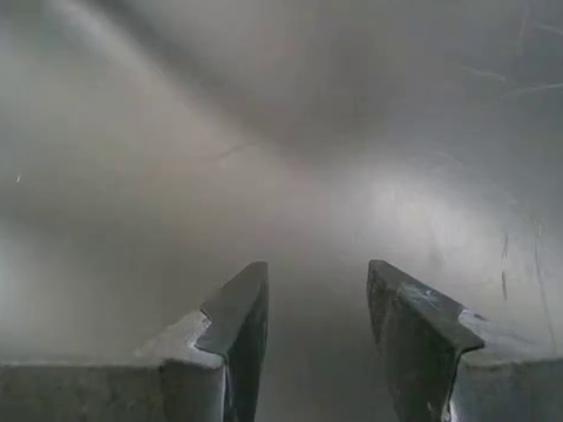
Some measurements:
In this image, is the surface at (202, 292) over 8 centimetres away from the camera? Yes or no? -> Yes
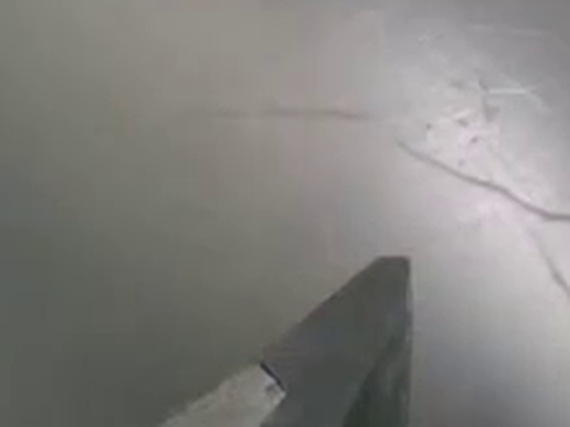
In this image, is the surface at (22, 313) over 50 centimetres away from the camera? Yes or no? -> No
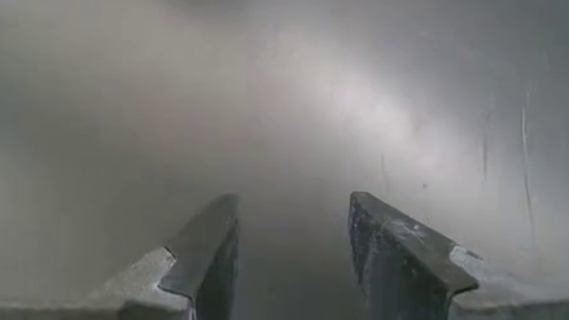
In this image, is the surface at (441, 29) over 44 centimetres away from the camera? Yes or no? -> No
